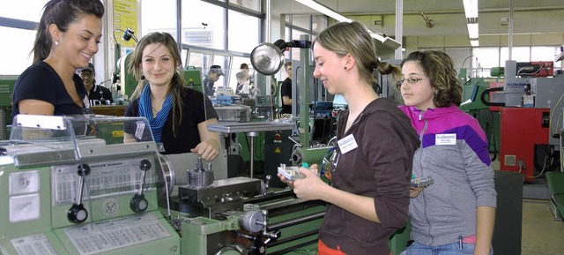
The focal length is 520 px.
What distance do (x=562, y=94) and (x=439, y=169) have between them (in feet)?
13.3

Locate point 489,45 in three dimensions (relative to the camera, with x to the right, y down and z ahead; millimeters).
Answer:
(5579, -2203, 13945)

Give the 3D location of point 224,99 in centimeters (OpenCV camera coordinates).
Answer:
(-46, -23, 415)

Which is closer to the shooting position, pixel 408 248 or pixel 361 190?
pixel 361 190

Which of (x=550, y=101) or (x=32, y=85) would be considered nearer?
(x=32, y=85)

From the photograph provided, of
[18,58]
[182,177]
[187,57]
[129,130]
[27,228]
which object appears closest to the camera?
[27,228]

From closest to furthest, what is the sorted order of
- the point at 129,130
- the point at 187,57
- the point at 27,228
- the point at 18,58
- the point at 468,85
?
the point at 27,228, the point at 129,130, the point at 18,58, the point at 187,57, the point at 468,85

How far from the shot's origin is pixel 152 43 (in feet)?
5.88

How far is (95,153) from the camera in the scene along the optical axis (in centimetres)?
111

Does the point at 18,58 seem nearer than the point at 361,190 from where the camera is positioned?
No

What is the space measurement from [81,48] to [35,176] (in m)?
0.51

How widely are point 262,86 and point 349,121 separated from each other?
314 centimetres

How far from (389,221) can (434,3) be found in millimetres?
9720

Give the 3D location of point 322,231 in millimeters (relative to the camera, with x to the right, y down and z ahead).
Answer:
(94, 237, 1185)

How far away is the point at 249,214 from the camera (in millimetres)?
1300

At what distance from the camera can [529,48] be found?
13.5 metres

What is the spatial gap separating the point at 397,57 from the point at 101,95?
13.2 ft

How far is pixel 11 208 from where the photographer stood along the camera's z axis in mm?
1001

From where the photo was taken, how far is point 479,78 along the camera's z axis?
8.94 m

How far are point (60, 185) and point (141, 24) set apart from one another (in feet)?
16.9

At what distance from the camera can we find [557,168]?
5.21 meters

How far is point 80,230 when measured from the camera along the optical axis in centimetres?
110

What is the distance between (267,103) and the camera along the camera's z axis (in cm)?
403
